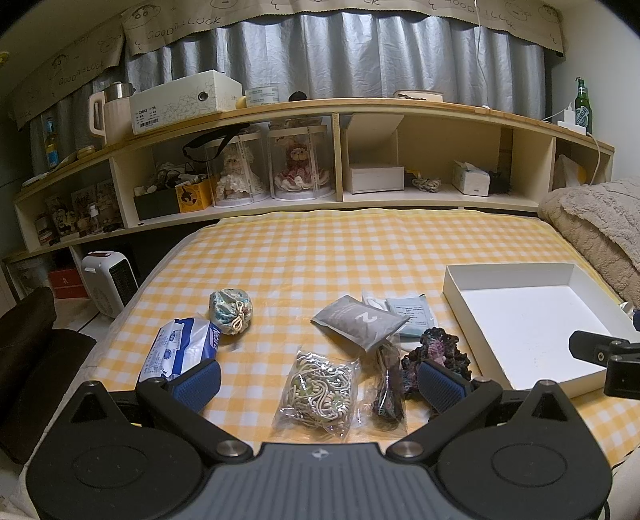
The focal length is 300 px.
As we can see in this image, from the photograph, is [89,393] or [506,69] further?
[506,69]

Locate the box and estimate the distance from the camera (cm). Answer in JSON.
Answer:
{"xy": [528, 320], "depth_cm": 39.9}

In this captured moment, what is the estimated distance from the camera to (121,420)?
6.3 cm

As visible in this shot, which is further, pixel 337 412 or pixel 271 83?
pixel 271 83

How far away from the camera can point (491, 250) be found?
1.930 feet

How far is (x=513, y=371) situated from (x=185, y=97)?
879 mm

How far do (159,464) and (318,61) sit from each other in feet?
3.728

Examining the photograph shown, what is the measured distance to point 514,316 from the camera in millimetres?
413

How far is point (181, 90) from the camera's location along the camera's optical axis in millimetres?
567

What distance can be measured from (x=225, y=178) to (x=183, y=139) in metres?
0.269

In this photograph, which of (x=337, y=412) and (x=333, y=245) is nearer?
(x=337, y=412)

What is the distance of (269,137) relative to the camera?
0.771 metres

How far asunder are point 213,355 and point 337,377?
0.497 feet

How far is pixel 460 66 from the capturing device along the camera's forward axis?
2.570ft

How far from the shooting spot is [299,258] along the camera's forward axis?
0.591 meters

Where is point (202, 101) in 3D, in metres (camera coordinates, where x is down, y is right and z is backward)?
(-0.474, -0.292, -0.592)

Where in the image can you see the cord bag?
(318, 394)

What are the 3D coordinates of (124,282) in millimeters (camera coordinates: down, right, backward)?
(-28, -580, -751)

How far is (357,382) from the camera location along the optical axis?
1.139ft
